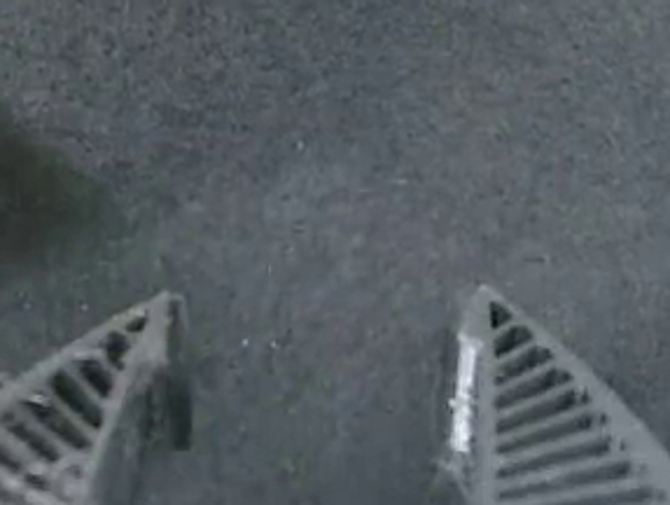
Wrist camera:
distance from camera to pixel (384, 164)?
I'd say 196 mm.
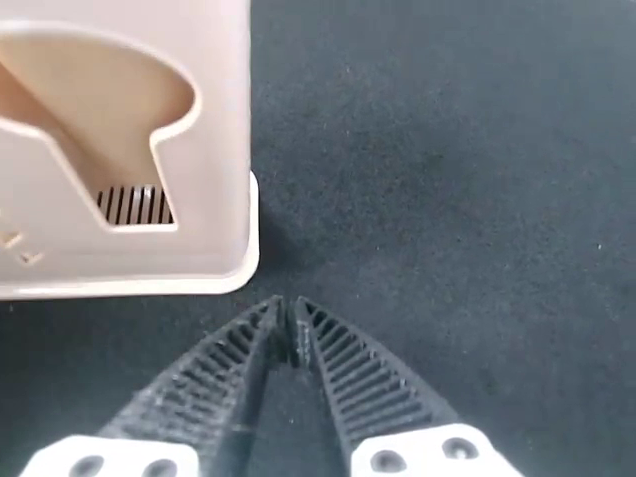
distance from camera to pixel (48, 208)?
I'd say 136 mm.
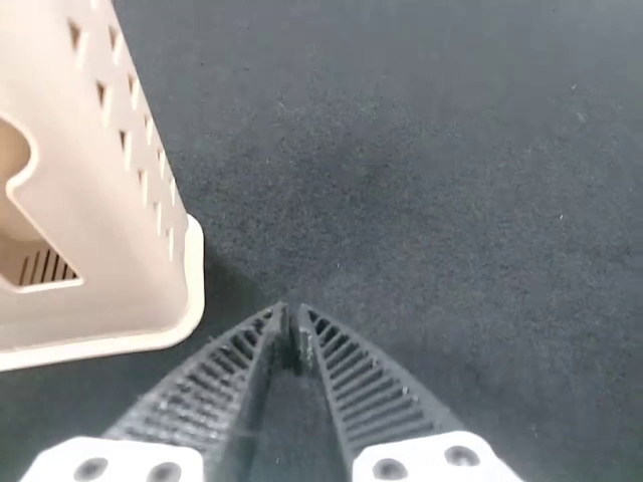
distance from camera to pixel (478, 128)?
I'd say 247 mm.
